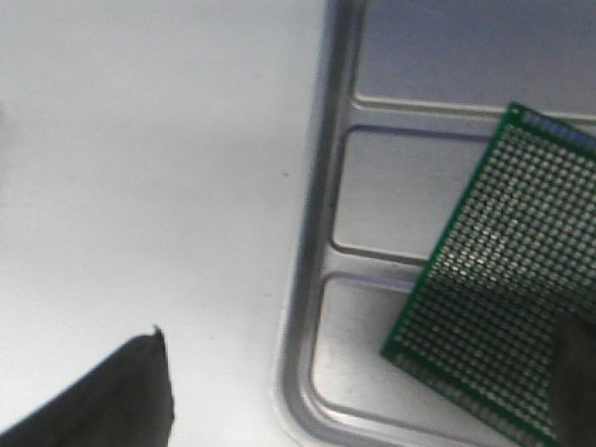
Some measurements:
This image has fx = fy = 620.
> you need to point at the tray located at 328,182 - up or down in your camera picture?
[A] down [B] up
[B] up
> What distance along the pointing axis separates the jaws from the tray located at 328,182?
[A] 11.7 centimetres [B] 7.9 centimetres
[B] 7.9 centimetres
> How far must I translate sideways so my jaws align with the tray located at 328,182?
1.0 centimetres to the left
